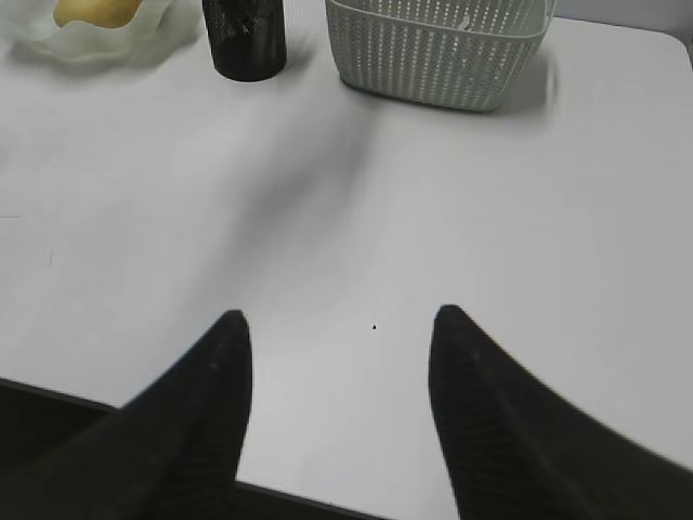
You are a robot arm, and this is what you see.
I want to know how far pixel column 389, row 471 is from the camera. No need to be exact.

Roughly 31 centimetres.

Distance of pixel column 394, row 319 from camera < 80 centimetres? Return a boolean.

True

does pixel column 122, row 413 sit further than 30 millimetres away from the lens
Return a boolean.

True

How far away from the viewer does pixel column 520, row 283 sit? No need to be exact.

39 centimetres or so.

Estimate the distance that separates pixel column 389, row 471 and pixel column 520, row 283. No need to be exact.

Best guess: 17 centimetres.

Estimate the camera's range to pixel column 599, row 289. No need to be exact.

I'd estimate 39 centimetres.

